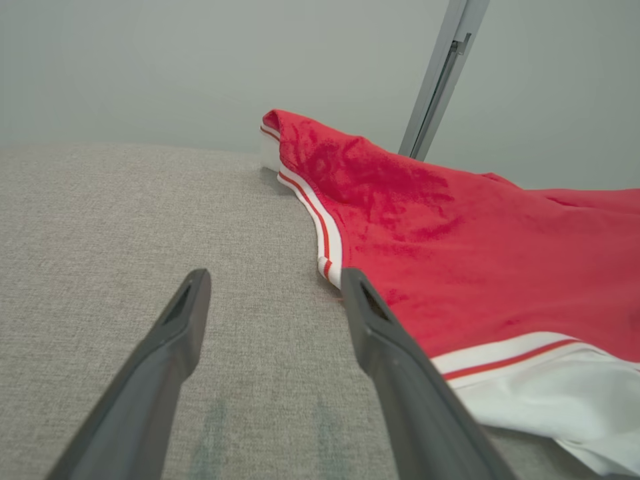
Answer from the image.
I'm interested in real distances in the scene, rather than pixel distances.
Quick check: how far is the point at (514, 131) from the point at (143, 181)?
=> 74.4 cm
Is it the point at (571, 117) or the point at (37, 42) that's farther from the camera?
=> The point at (571, 117)
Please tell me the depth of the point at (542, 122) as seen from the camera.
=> 72.7 cm
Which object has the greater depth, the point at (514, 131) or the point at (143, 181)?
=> The point at (514, 131)
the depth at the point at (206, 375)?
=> 15.1 cm
